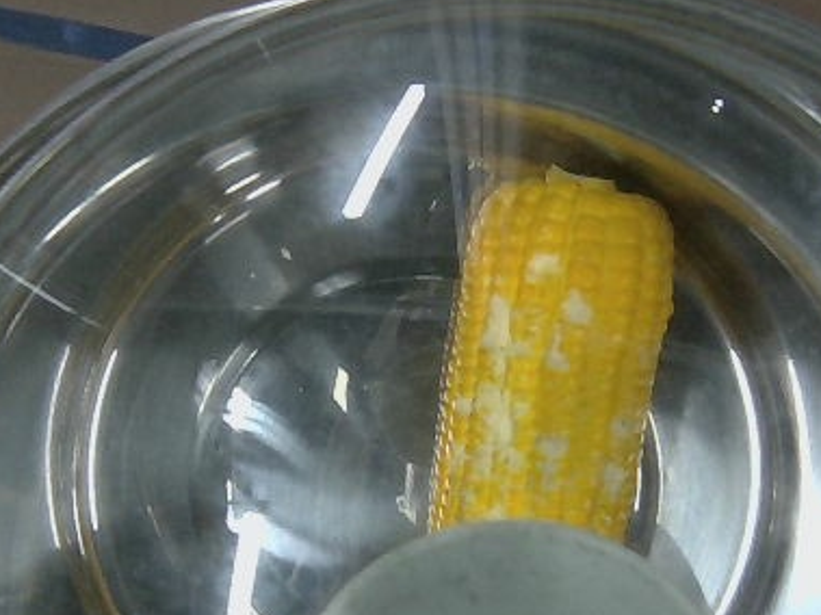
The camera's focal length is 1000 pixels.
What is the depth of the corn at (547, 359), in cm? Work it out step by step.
Real span ≈ 5.0 cm
Endpoints: (451, 341), (653, 379)
Apparent span = sqrt((653 - 451)^2 + (379 - 341)^2) = 206 px
Depth = focal length * real span / apparent span = 1000 * 5.0 / 206 = 24.3 cm
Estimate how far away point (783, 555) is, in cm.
27.6
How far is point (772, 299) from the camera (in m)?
0.24
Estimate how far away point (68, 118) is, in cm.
17.9
